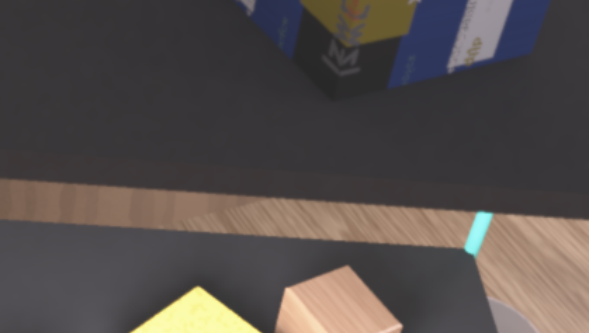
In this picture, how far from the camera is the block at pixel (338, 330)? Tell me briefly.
Maybe 58.3 centimeters.

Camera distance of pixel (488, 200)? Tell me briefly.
Approximately 27.8 centimeters.

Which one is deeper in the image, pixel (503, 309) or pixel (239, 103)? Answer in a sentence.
It would be pixel (503, 309).

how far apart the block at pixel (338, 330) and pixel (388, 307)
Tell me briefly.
approx 8.6 centimeters

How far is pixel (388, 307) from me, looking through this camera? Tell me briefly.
Roughly 66.3 centimeters from the viewpoint.

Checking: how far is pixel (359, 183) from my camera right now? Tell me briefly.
Approximately 27.1 centimeters.

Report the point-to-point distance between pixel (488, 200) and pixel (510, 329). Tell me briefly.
~82.2 centimeters

